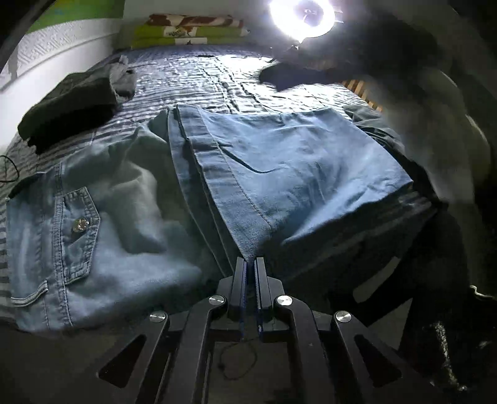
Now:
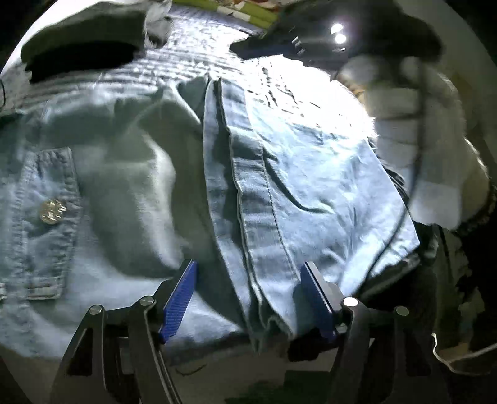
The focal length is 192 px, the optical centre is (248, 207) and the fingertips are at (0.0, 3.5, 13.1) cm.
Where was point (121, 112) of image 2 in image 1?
[114, 154]
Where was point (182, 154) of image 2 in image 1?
[162, 168]
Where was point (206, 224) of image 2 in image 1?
[182, 205]
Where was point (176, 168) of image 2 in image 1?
[155, 177]
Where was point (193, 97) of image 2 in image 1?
[160, 127]
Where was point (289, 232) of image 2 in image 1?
[250, 187]
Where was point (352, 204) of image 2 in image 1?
[313, 161]
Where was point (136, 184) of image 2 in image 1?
[132, 194]
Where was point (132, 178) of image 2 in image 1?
[128, 191]
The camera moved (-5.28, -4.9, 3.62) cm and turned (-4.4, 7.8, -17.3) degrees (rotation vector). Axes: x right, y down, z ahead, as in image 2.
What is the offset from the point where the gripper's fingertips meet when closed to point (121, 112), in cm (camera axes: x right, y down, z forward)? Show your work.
Match in image 1: (114, 154)
Lens distortion: too large to triangulate
Depth: about 12.3 cm
Right of the camera: about -10.8 cm
Down from the camera: about -8.1 cm
From the fingertips = (right, down, depth) - fingertips = (-10.8, -8.1, 12.3) - (0.0, 3.5, 13.1) = (-10.8, -11.6, -0.8) cm
Between the fingers? no
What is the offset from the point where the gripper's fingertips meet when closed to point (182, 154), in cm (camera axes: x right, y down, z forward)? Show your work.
Match in image 1: (162, 168)
Lens distortion: too large to triangulate
Depth: about 13.9 cm
Right of the camera: about -5.1 cm
Down from the camera: about -4.1 cm
From the fingertips = (right, down, depth) - fingertips = (-5.1, -4.1, 13.9) - (0.0, 3.5, 13.1) = (-5.1, -7.6, 0.8) cm
Between the fingers? no
